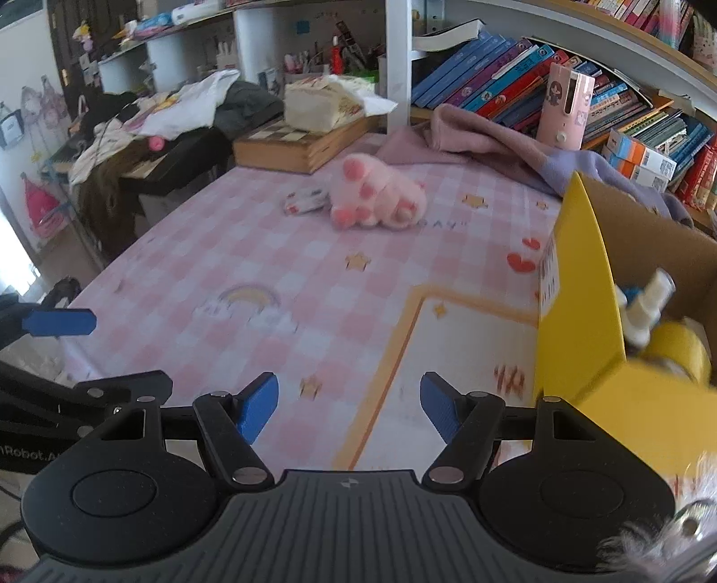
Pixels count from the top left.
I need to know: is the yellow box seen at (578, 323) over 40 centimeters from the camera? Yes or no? no
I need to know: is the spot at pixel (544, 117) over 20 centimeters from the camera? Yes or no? yes
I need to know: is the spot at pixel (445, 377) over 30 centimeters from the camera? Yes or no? no
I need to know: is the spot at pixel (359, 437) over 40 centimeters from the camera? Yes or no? no
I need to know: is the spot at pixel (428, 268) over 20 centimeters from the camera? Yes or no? yes
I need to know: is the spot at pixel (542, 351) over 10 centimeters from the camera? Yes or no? yes
